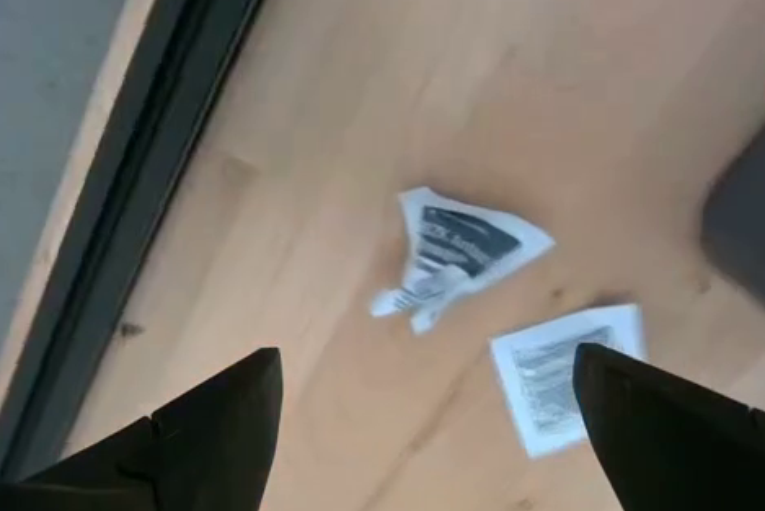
Input: does the gripper's pointing line pass within 1 inch of the barcode at (543, 363)
a: No
b: Yes
Output: a
Input: In the image from the wrist camera, what shift lines the gripper up on the white packet at (472, 242)? [inches]
Output: 0.7 inches to the right, 0.3 inches up.
Input: By how much should the gripper move forward to bring its tips level with the barcode at (543, 363)?
a: 1.8 inches
b: 2.6 inches
c: 1.3 inches
Output: b
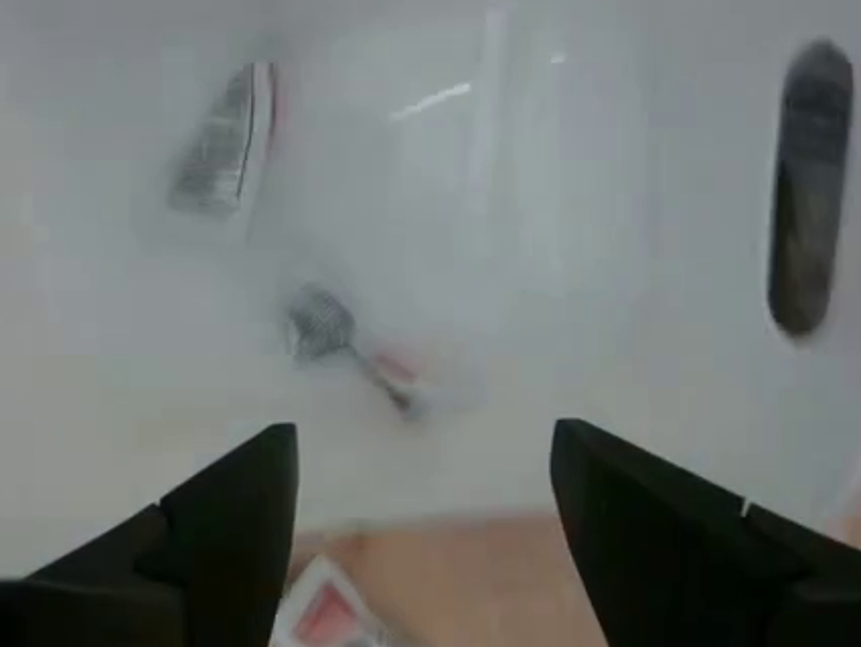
Input: In the image from the wrist camera, what shift lines the gripper up on the small packet at (331, 635)?
a: 0.8 inches to the right, 4.9 inches down
b: 0.8 inches to the left, 4.9 inches up
c: 0.8 inches to the left, 4.9 inches down
d: 0.8 inches to the right, 4.9 inches up
Output: c
Input: By how much should the gripper move forward to bring its tips level with the small packet at (331, 635)?
a: 3.2 inches
b: 1.5 inches
Output: a
